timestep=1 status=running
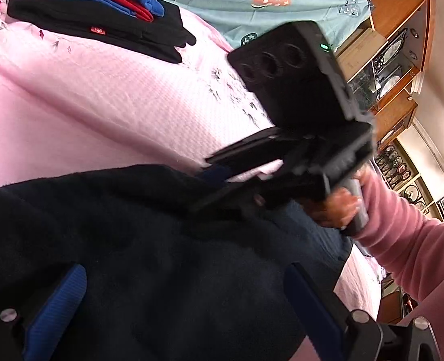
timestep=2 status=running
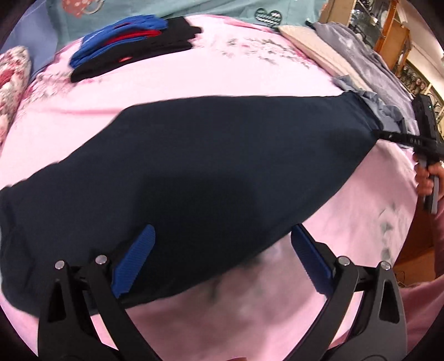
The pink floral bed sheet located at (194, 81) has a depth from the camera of 23 cm.
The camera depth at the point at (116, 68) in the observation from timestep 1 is 23 cm.
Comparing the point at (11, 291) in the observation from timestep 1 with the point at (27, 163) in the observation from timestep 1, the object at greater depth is the point at (27, 163) in the observation from timestep 1.
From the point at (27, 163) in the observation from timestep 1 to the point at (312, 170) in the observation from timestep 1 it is 16 cm.
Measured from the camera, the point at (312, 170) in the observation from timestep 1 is 12 cm away.
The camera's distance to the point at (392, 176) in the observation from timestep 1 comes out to 326 cm.
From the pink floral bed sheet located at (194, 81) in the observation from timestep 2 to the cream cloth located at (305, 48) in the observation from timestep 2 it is 53 cm.
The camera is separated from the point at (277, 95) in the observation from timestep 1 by 19 cm.
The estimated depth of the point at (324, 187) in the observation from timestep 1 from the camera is 12 cm.
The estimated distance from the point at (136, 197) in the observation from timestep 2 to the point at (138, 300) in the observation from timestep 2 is 7 cm.
